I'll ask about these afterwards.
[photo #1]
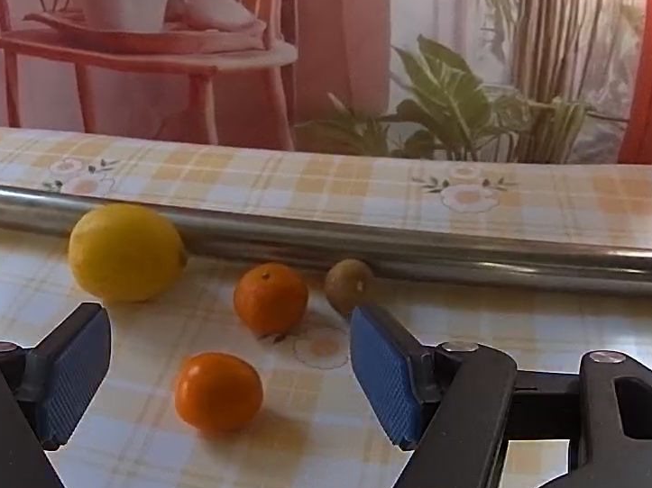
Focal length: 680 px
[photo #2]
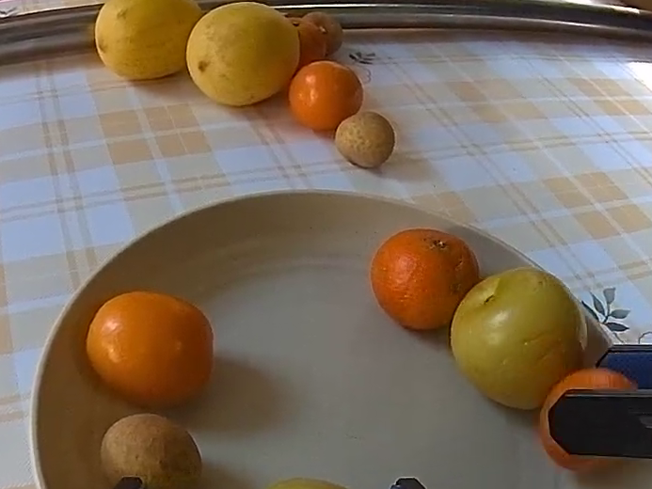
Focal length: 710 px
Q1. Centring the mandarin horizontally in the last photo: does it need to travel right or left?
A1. left

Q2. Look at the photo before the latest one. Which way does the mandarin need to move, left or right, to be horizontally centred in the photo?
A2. right

